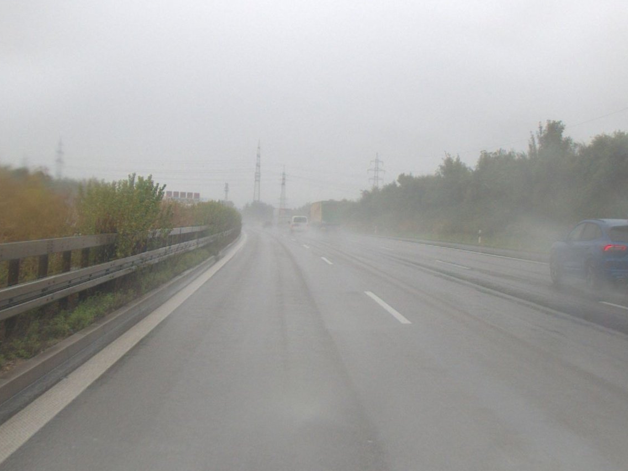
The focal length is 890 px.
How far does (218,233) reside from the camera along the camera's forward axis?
131 ft

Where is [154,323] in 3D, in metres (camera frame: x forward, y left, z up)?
(13.07, 2.33, -1.23)

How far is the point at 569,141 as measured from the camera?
227 feet

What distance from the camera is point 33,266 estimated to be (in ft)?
40.1

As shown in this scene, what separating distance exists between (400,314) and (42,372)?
7645 millimetres

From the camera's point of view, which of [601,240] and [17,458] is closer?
[17,458]

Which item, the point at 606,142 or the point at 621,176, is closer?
the point at 621,176

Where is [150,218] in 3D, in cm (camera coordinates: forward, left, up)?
(1739, 320, 32)

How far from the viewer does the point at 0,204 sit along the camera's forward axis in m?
9.25

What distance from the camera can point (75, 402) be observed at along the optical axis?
7.54 meters

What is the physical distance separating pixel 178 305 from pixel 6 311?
678cm

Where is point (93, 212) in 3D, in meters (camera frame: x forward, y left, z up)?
(15.42, 3.82, 0.37)

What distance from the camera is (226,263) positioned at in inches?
1206

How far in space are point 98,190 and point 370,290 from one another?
6284 mm

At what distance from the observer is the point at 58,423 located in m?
6.77

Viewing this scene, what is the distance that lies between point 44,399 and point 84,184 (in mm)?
9021

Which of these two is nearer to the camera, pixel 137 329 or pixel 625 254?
pixel 137 329

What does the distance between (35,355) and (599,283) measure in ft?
43.9

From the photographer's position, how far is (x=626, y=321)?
62.0ft

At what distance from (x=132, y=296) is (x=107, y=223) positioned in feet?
5.21

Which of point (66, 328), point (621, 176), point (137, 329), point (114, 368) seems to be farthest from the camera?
point (621, 176)

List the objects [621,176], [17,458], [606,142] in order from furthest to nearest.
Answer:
[606,142], [621,176], [17,458]

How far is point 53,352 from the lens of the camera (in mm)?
9351
